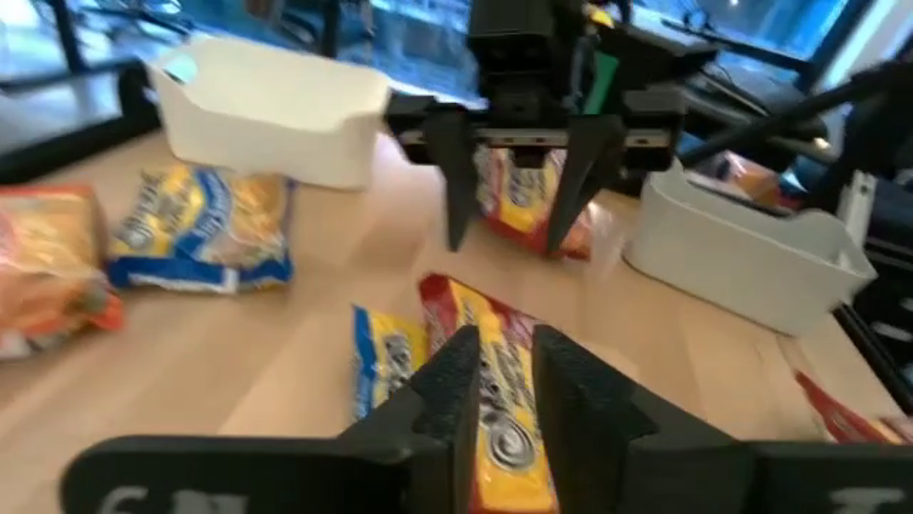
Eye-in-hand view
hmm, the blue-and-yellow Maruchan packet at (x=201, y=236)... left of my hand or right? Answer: Left, I think.
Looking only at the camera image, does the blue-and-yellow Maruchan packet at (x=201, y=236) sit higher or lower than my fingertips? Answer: The blue-and-yellow Maruchan packet at (x=201, y=236) is higher in the camera image.
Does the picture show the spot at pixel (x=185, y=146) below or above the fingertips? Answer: The spot at pixel (x=185, y=146) appears above the fingertips in the picture.
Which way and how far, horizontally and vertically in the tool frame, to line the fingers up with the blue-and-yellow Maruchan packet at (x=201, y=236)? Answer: It's 185 millimetres to the left and 34 millimetres down.
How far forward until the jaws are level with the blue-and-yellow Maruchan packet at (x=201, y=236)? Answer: About 199 millimetres along the axis.
